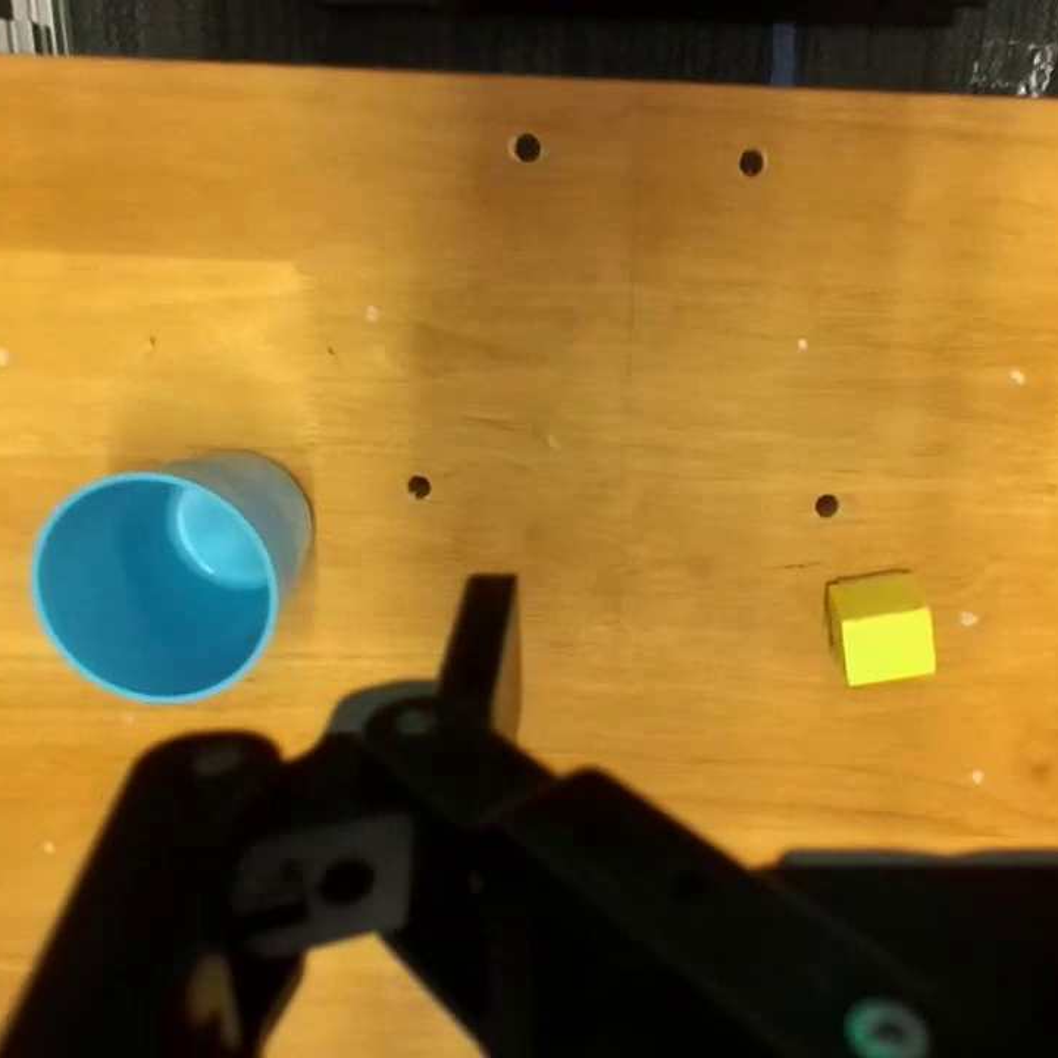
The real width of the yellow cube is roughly 3.8 centimeters.
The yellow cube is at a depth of 41.4 centimeters.
